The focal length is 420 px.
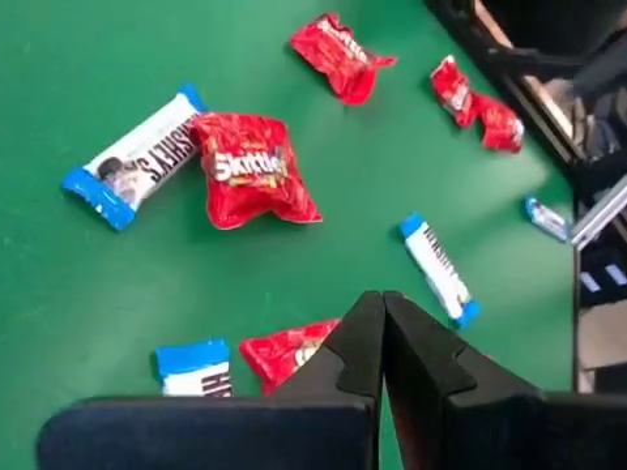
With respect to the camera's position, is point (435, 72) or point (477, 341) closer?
point (477, 341)

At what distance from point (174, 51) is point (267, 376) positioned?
0.642 feet

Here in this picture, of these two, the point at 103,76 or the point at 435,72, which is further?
the point at 435,72

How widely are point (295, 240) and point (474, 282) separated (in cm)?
18.1

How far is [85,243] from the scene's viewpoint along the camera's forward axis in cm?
19.4

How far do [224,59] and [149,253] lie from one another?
0.144 metres

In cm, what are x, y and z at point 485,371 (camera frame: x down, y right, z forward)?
(2.1, 2.6, 6.3)

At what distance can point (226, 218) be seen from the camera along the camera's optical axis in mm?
221

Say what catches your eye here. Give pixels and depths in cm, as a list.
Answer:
- white-and-blue bar (140, 154): 21.5 cm
- red packet (250, 170): 23.8 cm

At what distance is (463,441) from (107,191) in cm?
19.3

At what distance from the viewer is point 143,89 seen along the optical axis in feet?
0.780

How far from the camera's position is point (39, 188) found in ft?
0.627

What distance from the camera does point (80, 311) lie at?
183mm

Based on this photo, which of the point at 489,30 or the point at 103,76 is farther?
the point at 489,30

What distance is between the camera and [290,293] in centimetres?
24.5

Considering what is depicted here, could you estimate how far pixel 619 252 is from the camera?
2.005 ft

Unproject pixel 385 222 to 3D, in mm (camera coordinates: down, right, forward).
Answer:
(-9, 55, 316)

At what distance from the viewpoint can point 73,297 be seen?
0.602ft
